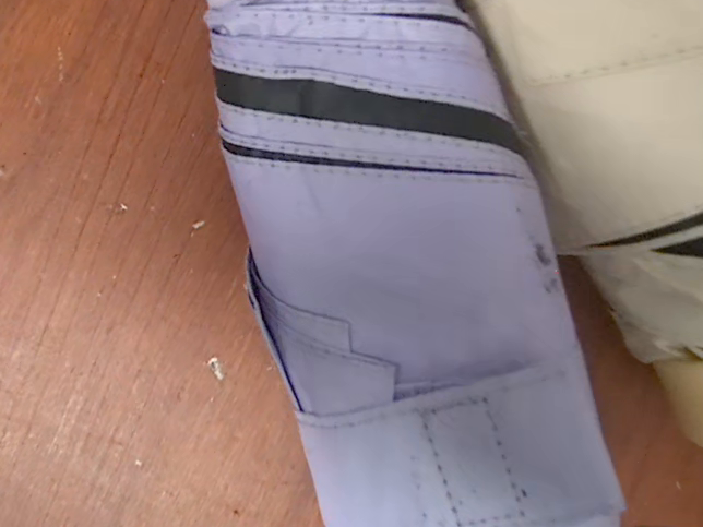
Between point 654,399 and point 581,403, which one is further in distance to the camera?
point 654,399

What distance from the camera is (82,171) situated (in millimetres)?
182

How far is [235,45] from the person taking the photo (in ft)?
0.51

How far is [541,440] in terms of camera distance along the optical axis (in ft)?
0.50

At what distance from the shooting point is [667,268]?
0.17m

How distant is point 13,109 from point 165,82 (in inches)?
1.54

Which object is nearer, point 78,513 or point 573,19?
point 573,19

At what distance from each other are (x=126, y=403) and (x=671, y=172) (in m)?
0.14

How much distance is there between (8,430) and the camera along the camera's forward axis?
190 millimetres

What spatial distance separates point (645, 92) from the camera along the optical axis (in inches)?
6.04

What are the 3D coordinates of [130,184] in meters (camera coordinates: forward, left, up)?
(0.185, 0.058, 0.019)

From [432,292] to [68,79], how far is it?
104mm

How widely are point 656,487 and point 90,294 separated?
0.518 feet

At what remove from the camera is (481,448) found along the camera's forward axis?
15.6 cm

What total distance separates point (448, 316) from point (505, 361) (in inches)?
0.55

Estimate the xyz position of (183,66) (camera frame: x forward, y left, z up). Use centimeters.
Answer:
(18.2, 4.4, 4.8)

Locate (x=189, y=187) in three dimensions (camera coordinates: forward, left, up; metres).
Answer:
(0.187, 0.043, 0.019)

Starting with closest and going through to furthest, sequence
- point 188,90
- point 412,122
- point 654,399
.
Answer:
point 412,122
point 188,90
point 654,399

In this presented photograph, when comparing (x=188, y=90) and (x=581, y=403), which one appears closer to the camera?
(x=581, y=403)

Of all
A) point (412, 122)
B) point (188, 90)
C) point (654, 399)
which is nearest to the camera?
point (412, 122)

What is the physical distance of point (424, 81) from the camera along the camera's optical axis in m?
0.15

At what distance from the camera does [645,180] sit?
158 millimetres
